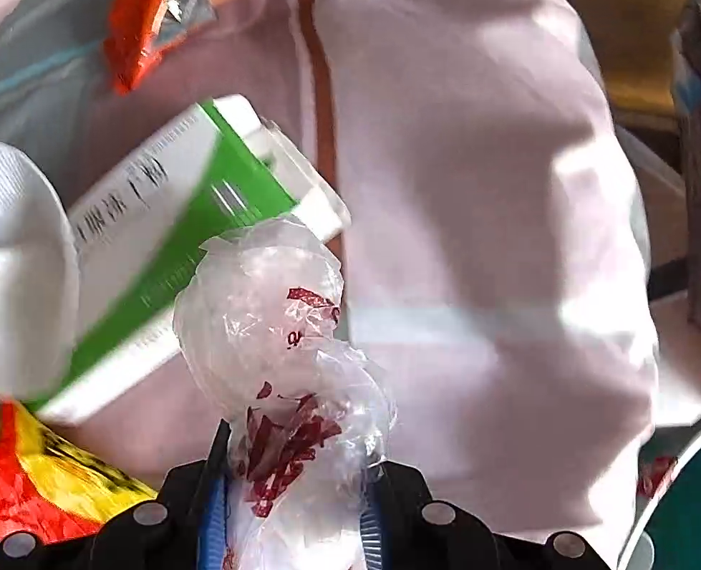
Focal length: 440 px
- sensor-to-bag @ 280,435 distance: 9.1 cm
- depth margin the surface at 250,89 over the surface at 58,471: 7.0 cm
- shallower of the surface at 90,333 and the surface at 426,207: the surface at 90,333
